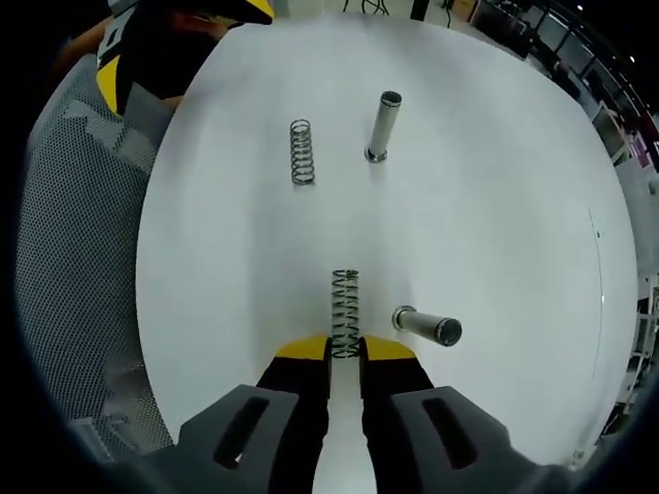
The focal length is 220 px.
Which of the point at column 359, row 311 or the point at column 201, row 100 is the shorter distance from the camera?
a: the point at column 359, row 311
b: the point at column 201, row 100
a
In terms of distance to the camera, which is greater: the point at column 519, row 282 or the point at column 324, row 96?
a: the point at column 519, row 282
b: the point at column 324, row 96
b
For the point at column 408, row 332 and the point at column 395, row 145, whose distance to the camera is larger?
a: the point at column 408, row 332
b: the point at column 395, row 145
b
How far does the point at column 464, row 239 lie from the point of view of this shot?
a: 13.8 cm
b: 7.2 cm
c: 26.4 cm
a
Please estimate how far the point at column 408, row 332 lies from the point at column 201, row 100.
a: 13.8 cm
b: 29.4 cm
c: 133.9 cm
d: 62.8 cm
b
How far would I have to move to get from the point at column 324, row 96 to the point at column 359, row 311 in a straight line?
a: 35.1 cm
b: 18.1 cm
b
